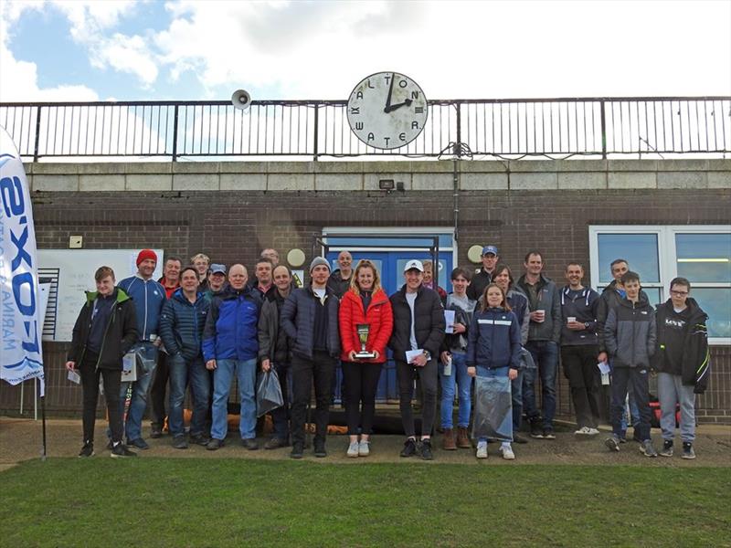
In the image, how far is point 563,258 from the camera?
884 centimetres

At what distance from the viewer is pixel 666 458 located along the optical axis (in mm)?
6184

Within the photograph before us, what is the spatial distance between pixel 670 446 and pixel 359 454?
315 centimetres

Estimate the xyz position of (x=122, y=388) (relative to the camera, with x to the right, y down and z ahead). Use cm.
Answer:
(-243, 115, 629)

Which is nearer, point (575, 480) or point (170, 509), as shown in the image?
point (170, 509)

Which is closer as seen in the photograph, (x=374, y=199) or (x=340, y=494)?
(x=340, y=494)

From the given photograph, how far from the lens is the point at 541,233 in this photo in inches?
350

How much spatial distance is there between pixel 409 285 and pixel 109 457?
337 cm

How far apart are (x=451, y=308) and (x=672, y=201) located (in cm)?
439

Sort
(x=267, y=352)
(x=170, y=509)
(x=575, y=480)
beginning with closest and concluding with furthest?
(x=170, y=509) → (x=575, y=480) → (x=267, y=352)

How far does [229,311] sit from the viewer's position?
21.2ft

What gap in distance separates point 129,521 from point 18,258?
9.82 feet

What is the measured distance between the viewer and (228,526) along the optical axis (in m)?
4.13

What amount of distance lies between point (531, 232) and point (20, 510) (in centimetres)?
693

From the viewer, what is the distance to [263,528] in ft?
13.5

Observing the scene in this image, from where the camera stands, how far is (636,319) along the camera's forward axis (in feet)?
21.3

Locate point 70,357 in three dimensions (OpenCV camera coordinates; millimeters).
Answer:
(-2835, 804, 6031)

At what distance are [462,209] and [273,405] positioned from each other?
13.8 ft

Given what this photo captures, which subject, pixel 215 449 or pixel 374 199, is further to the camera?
pixel 374 199

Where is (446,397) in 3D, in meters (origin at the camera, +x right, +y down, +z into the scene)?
(0.83, 1.26, 6.40)

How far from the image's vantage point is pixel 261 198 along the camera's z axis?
9.16m

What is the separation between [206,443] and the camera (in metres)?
6.59

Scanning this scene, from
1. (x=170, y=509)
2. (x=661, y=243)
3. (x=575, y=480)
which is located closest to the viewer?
(x=170, y=509)
